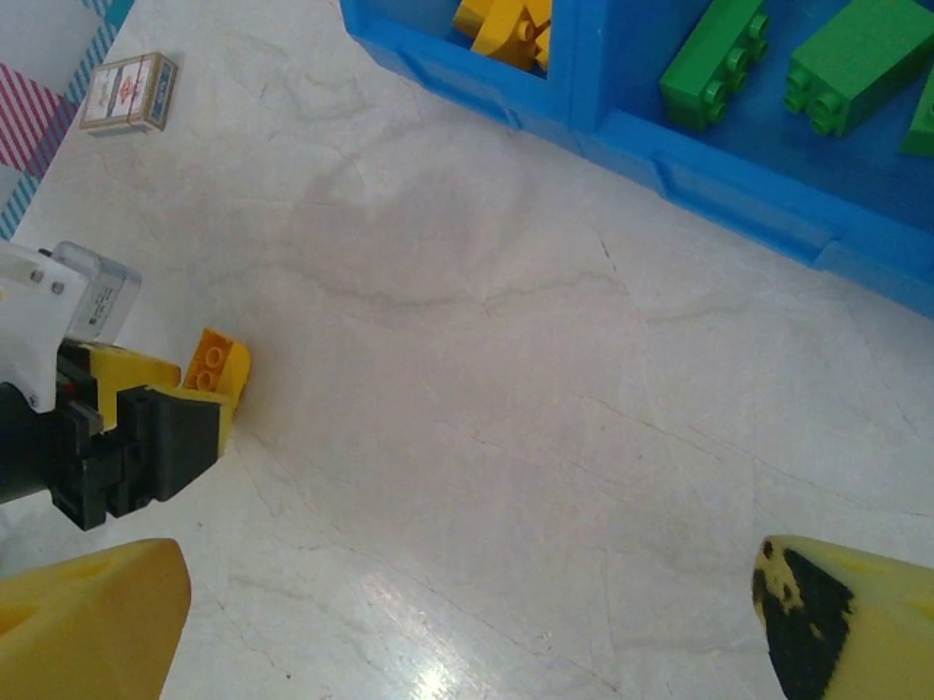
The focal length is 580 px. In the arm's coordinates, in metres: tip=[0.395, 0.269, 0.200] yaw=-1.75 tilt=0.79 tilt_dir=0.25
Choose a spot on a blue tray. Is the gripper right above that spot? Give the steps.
Blue tray: at (844, 204)
Where the gripper would land: (630, 518)
Error right in the image ≈ 0.089 m
Error up in the image ≈ 0.105 m
Image right, in the arm's axes = (cos(yaw), sin(yaw)) = (cos(-1.75), sin(-1.75)) = (-0.178, -0.984)
Image up, in the arm's axes = (-sin(yaw), cos(yaw)) = (0.984, -0.178)
Move = error right × image right + error up × image up = 0.089 × (-0.178, -0.984) + 0.105 × (0.984, -0.178) = (0.087, -0.106) m
Goal = tip + move = (0.395, 0.269) + (0.087, -0.106) = (0.482, 0.163) m
Length of the move = √(0.087² + (-0.106)²) = 0.137 m
Lined up (within 0.02 m)? 0.137 ≥ 0.02, so no
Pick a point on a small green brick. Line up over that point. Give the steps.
Small green brick: at (708, 72)
Where the gripper would land: (630, 518)
Error right in the image ≈ 0.054 m
Error up in the image ≈ 0.185 m
Image right, in the arm's axes = (cos(yaw), sin(yaw)) = (cos(-1.75), sin(-1.75)) = (-0.178, -0.984)
Image up, in the arm's axes = (-sin(yaw), cos(yaw)) = (0.984, -0.178)
Move = error right × image right + error up × image up = 0.054 × (-0.178, -0.984) + 0.185 × (0.984, -0.178) = (0.172, -0.086) m
Goal = tip + move = (0.395, 0.269) + (0.172, -0.086) = (0.567, 0.183) m
Length of the move = √(0.172² + (-0.086)²) = 0.192 m
Lined up to begin with (within 0.02 m)? 0.192 ≥ 0.02, so no
